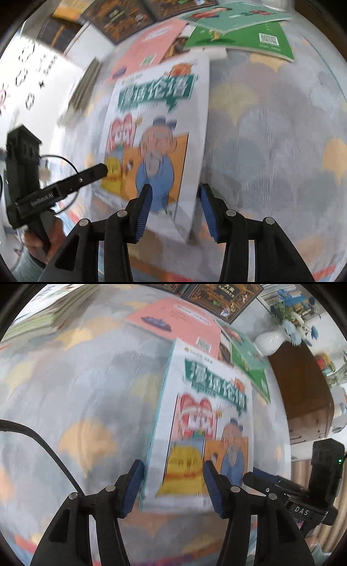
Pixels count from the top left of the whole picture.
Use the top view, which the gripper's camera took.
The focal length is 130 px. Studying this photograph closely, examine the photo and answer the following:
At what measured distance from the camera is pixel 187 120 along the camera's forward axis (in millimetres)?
146

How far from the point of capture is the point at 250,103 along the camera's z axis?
11.8 centimetres

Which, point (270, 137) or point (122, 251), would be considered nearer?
point (122, 251)

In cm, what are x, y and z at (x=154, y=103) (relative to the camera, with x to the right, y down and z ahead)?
(-2.7, -6.7, 17.1)

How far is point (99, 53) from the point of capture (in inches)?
16.79

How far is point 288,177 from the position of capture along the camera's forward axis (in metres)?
0.090

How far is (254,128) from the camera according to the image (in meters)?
0.113

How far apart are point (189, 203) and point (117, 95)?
0.728ft

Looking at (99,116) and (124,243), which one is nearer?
(124,243)

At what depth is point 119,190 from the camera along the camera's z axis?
7.00 inches

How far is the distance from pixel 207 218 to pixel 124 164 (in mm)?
134

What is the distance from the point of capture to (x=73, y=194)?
257mm

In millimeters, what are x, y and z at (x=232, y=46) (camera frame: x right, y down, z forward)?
(81, -152, 130)

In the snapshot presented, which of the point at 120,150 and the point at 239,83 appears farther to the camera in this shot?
the point at 120,150

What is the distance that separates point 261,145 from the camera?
0.108 m

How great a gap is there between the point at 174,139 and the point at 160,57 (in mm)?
159

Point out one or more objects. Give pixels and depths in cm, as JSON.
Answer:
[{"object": "patterned tablecloth", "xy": [270, 130], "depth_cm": 10.5}]

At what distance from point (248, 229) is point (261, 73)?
0.535ft
